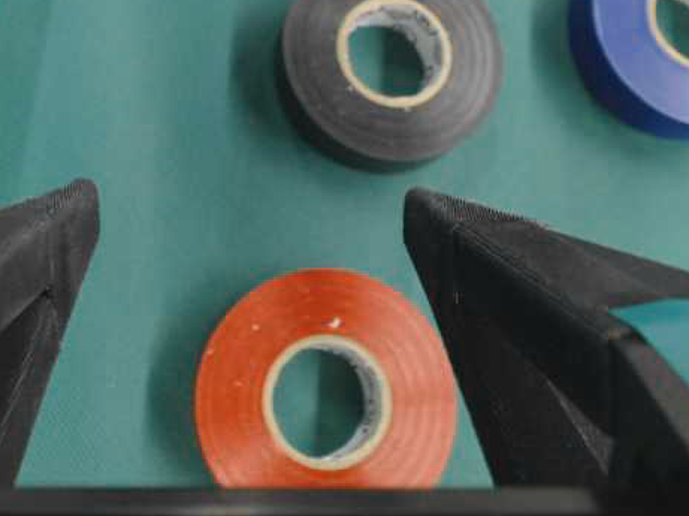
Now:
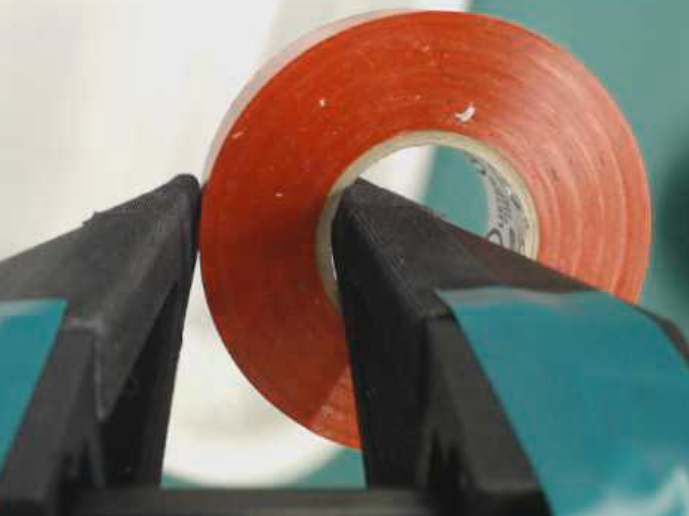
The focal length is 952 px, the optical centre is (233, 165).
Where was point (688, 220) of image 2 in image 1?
[271, 64]
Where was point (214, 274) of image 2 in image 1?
moved
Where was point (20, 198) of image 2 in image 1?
out of view
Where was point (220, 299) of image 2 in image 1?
moved
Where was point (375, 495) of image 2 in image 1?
on the gripper
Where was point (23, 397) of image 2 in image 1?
on the gripper
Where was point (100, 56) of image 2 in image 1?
out of view
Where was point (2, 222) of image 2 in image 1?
out of view
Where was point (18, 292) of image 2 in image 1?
on the gripper
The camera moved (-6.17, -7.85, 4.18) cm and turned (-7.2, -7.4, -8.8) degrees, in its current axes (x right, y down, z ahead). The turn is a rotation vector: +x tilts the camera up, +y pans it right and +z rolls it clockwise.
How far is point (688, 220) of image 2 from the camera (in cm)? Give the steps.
In image 1: (271, 64)
Lens distortion: small
Corrected for the turn = (271, 64) rotated by (7.2, 7.4, 8.8) degrees = (422, -44)
Parallax in x = 422 - 688 = -266 px
Pixels from centre = 422 - 233 = 189 px
Depth = (focal length × move right - pixels from centre × move ahead) / parallax = (952 × (-6.17) - 189 × 4.18) / (-266) = (-5873.84 - 790.02) / (-266) = -6663.86 / (-266) = 25.1 cm
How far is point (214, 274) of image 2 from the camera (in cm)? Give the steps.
In image 1: it moved, so can't triangulate
Depth by eye ≈ 13.2 cm
